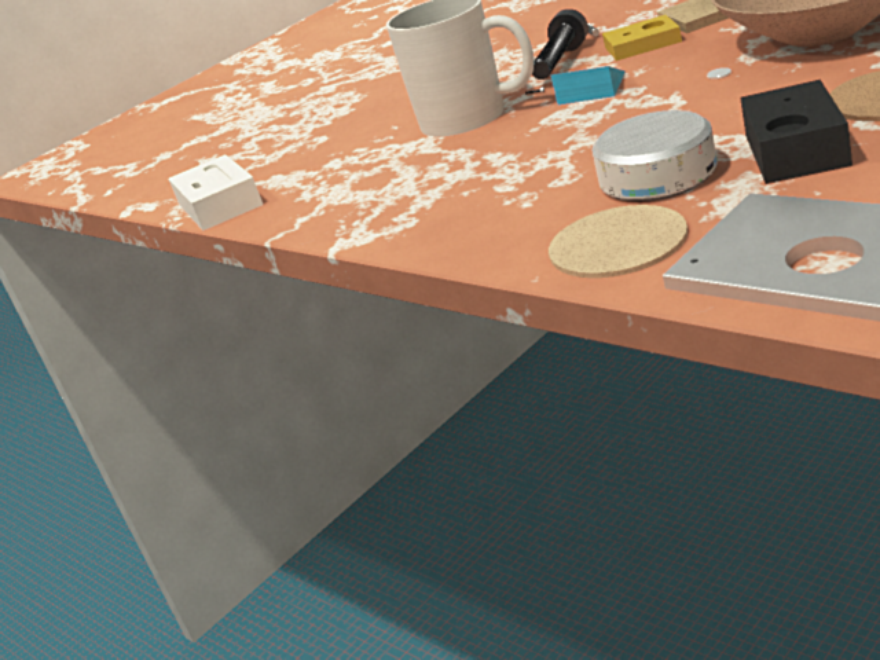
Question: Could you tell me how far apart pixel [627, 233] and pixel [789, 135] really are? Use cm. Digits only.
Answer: 12

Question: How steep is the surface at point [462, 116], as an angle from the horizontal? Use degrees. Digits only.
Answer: 87

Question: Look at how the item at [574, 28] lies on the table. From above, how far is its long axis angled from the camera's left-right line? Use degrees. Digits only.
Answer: 70

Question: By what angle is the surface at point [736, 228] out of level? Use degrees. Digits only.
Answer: 0

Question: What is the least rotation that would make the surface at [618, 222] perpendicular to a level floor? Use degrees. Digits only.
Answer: 90

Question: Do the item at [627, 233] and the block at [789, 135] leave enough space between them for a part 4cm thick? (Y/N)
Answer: Y.

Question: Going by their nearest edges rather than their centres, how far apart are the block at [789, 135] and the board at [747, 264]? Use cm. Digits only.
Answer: 3

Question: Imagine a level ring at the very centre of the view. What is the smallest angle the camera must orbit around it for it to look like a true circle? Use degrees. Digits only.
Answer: 61

